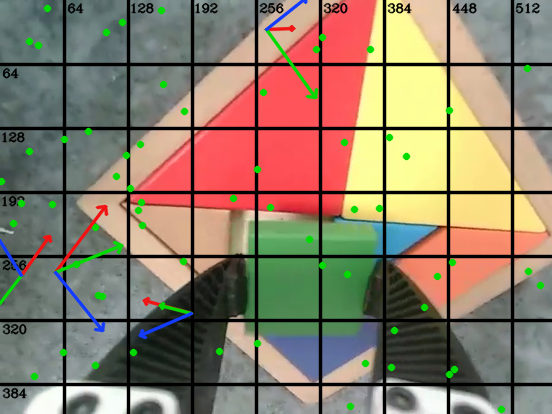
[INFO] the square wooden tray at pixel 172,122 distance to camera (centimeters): 12
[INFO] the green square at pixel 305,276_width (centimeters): 4
